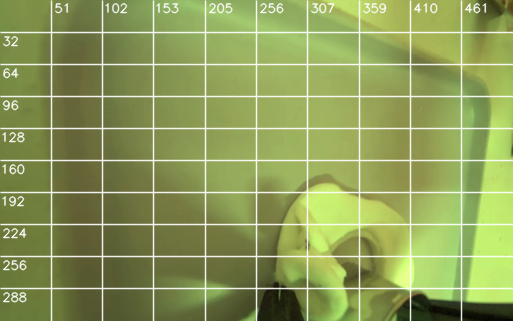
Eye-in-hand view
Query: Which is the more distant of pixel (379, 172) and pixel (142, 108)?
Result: pixel (379, 172)
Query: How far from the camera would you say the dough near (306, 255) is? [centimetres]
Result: 9.6 centimetres
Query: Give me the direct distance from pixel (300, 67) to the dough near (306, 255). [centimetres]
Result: 7.4 centimetres
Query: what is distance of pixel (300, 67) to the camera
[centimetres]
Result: 9.6 centimetres
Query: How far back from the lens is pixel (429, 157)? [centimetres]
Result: 15.3 centimetres
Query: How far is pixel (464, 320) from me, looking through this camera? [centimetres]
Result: 9.8 centimetres
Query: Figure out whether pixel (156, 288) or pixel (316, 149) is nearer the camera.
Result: pixel (156, 288)
